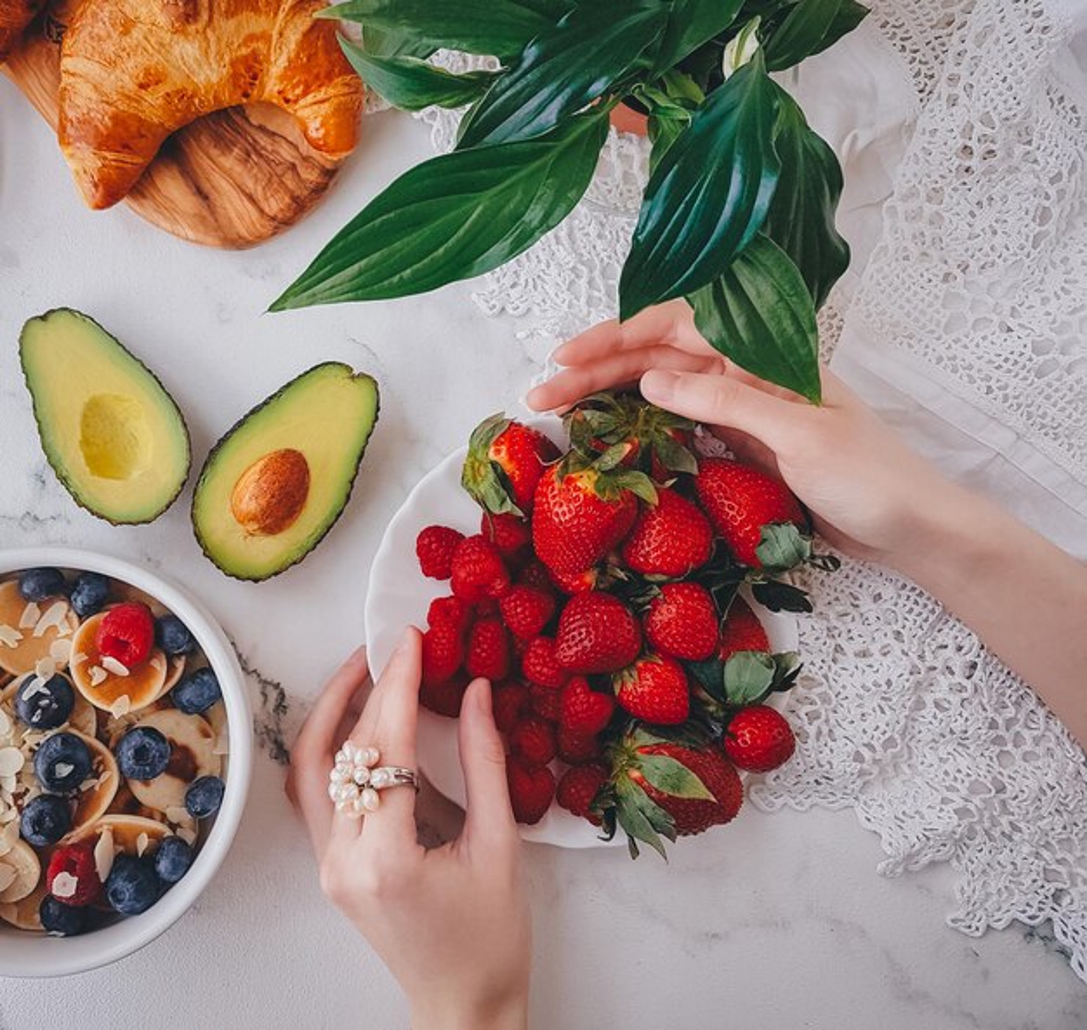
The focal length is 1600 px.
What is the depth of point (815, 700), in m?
0.705
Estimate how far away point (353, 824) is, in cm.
65.6
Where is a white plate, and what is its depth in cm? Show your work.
Position in the image: (415, 600)
Endpoints: (401, 509), (592, 846)
Size in the image = √((592 − 401)² + (846 − 509)²) = 387 px
Actual size ≈ 16.7 cm
Distance = focal length × actual size / size in the image = 1600 × 16.7 / 387 = 69.0 cm
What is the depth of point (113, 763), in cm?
69.1
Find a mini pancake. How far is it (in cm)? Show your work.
Position in the image: (113, 683)
Endpoints: (72, 652), (158, 697)
Size in the image = √((158 − 72)² + (697 − 652)²) = 97 px
Actual size ≈ 4.2 cm
Distance = focal length × actual size / size in the image = 1600 × 4.2 / 97 = 69.3 cm
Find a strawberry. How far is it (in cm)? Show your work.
Position in the image: (671, 789)
Endpoints: (613, 785), (742, 792)
Size in the image = √((742 − 613)² + (792 − 785)²) = 129 px
Actual size ≈ 5.3 cm
Distance = focal length × actual size / size in the image = 1600 × 5.3 / 129 = 65.7 cm
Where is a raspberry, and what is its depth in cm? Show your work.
Position in the image: (478, 572)
Endpoints: (467, 537), (485, 600)
Size in the image = √((485 − 467)² + (600 − 537)²) = 66 px
Actual size ≈ 2.7 cm
Distance = focal length × actual size / size in the image = 1600 × 2.7 / 66 = 65.5 cm
